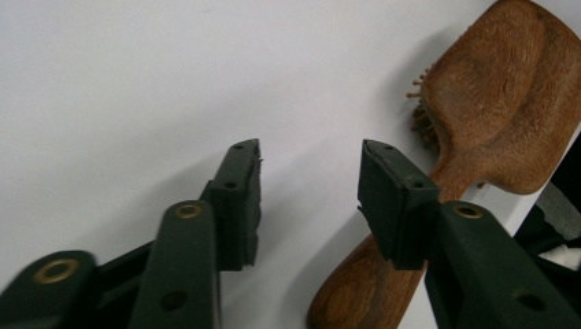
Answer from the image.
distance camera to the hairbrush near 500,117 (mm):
143
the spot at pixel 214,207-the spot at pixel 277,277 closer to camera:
spot at pixel 214,207
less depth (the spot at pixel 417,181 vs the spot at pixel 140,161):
spot at pixel 417,181
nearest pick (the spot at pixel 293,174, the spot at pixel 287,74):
spot at pixel 293,174
